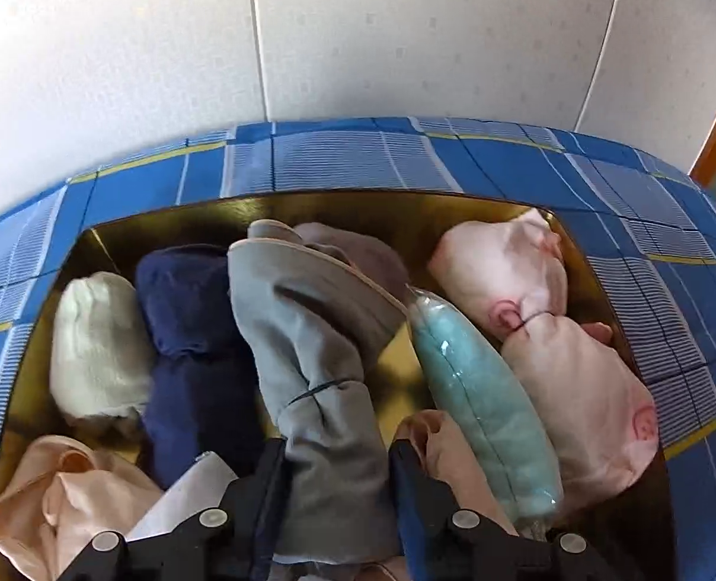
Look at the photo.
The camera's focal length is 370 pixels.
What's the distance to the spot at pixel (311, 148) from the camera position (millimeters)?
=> 293
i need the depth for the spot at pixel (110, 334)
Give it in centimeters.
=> 13.0
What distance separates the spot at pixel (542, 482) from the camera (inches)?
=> 3.9
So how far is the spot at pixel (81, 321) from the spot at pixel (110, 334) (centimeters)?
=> 1.8
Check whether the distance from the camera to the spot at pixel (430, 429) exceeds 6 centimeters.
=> Yes
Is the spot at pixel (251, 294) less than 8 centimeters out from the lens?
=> No
